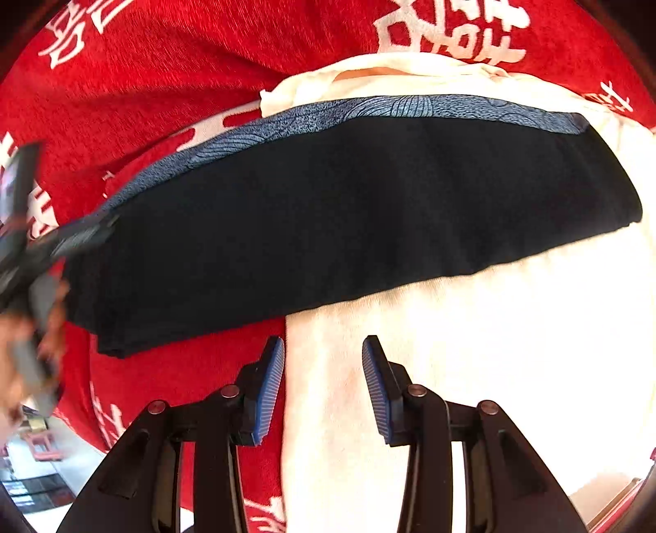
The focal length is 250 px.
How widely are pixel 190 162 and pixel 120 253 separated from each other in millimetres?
104

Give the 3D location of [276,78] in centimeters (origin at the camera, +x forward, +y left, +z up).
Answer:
(23.3, 5.7, 24.4)

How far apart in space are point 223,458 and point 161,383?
0.604 feet

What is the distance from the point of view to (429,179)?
0.508ft

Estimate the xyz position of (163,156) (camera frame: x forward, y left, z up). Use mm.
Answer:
(294, 242, 188)

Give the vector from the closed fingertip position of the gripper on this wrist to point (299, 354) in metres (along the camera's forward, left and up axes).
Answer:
(0.037, 0.018, -0.013)

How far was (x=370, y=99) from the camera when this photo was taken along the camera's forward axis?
0.578ft

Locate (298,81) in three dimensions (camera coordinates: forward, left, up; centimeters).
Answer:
(22.8, 3.0, 23.1)

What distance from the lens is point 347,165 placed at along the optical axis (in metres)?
0.169

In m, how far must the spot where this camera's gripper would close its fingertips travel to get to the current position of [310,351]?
0.040

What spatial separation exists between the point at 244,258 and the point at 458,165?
0.168 m

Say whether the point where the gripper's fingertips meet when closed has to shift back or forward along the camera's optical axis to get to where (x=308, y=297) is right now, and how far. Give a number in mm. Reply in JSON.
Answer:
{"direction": "forward", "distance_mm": 36}

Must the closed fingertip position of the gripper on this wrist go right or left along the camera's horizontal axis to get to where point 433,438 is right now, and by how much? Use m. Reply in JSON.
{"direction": "right", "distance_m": 0.030}

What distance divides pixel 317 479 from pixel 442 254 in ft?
0.587

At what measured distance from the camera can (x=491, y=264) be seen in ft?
0.478

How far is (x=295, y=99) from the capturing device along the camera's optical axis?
9.20 inches

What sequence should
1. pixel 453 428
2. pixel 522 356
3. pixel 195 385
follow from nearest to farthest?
pixel 453 428 < pixel 522 356 < pixel 195 385

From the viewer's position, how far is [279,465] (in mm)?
150

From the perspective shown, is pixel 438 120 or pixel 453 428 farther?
pixel 438 120

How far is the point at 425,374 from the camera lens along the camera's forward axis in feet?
0.480

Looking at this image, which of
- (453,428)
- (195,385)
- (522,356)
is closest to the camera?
(453,428)

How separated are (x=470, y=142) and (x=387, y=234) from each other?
110 mm

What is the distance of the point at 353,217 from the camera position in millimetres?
162

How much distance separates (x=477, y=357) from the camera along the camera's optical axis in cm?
14.0

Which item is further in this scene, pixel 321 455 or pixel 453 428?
pixel 321 455

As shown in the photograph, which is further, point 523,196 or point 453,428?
point 523,196

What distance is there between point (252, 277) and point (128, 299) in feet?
0.386
